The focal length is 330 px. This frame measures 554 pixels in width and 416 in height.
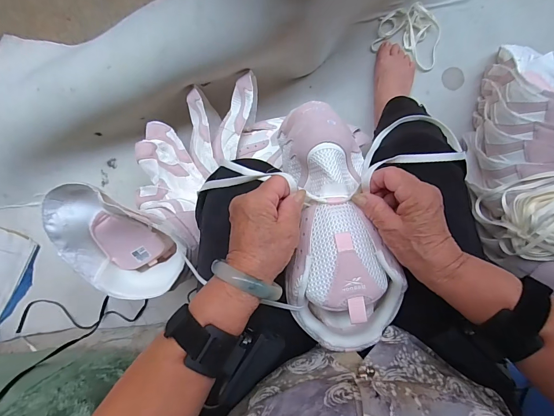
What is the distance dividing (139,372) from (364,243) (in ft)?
0.725

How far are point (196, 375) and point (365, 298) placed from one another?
16.0 cm

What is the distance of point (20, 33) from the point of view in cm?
89.1

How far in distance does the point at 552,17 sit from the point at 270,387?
928 mm

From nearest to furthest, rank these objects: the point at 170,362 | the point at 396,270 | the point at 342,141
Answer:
the point at 170,362 < the point at 396,270 < the point at 342,141

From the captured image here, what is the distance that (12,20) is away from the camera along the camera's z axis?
89.6 cm

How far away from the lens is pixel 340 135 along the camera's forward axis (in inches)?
13.74

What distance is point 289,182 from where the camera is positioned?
0.318 metres

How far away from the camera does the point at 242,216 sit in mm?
284

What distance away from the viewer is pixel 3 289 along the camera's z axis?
0.872m

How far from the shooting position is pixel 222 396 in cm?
28.0

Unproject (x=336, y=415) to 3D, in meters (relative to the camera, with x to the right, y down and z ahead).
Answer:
(0.039, 0.136, 0.210)

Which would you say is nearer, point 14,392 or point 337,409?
point 337,409

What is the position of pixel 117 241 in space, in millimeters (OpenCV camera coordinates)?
(-265, 57, 555)

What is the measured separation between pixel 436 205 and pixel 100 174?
0.804m

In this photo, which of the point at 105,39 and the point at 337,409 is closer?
the point at 337,409

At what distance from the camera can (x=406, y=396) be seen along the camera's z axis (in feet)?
0.729

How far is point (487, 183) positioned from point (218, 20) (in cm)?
57.1

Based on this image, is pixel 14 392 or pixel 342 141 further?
pixel 14 392

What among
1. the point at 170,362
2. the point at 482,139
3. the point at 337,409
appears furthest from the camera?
the point at 482,139

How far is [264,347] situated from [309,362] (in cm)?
6.7

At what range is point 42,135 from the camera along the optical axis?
0.772m

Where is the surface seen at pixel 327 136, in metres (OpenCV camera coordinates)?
(0.054, -0.075, 0.342)
